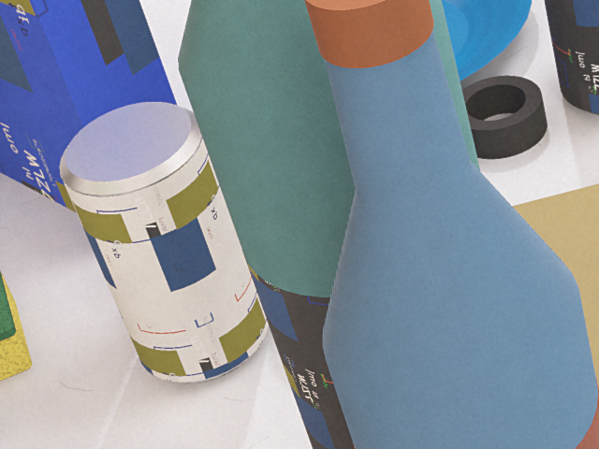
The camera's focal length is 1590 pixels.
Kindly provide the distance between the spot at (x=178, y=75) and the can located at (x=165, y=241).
about 297 mm
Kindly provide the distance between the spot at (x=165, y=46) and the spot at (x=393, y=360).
about 601 mm
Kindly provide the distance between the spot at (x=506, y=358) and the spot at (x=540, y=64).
about 478 mm
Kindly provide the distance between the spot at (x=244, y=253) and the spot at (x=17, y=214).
about 374 mm
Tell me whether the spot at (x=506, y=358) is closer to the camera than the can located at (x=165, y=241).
yep
